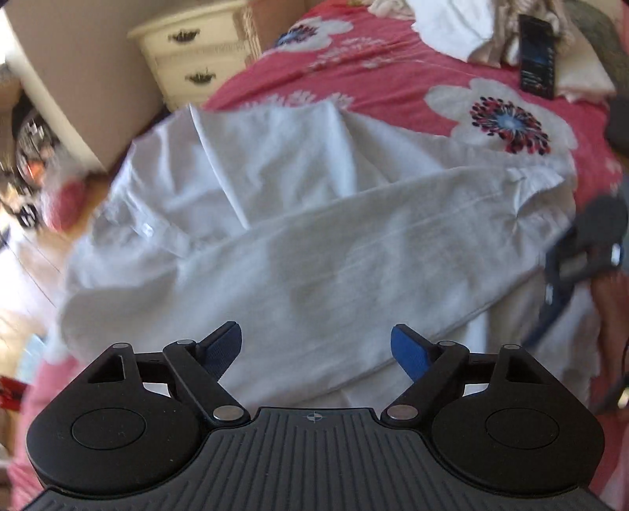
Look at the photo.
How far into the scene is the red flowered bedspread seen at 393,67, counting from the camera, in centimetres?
38.0
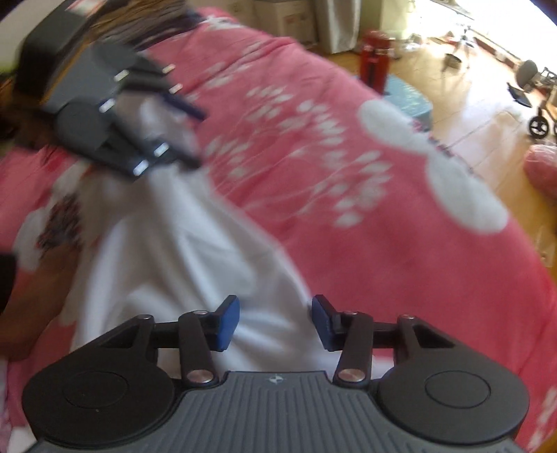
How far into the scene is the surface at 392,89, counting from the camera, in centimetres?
58.4
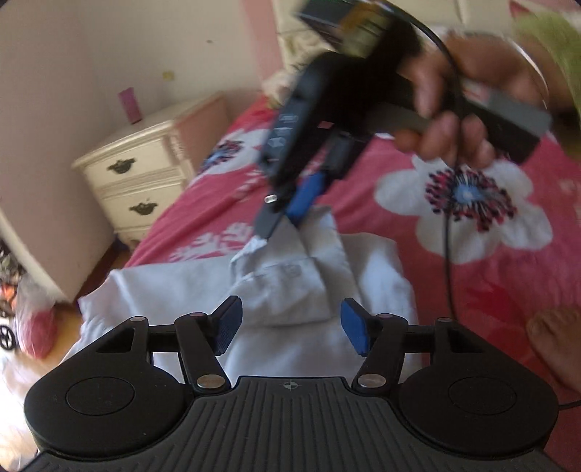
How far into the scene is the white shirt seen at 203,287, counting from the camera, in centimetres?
23.9
